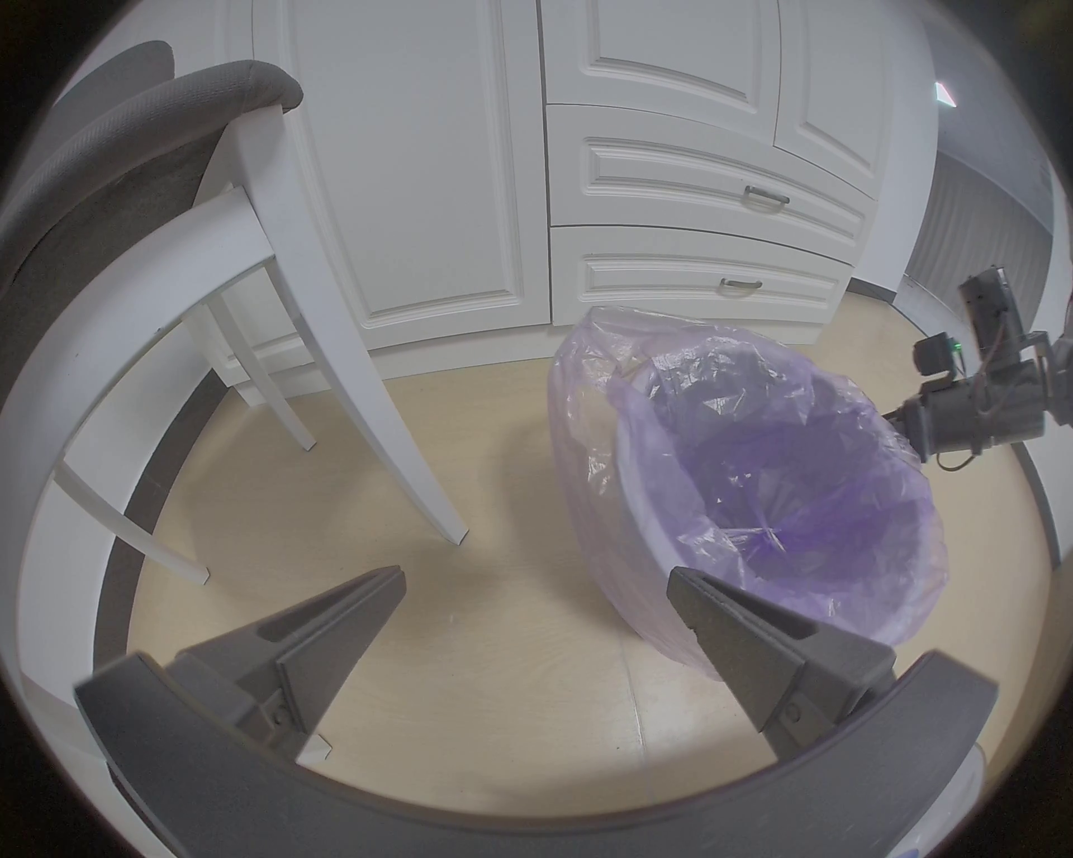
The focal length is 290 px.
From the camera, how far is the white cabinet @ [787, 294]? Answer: Close to 498 mm.
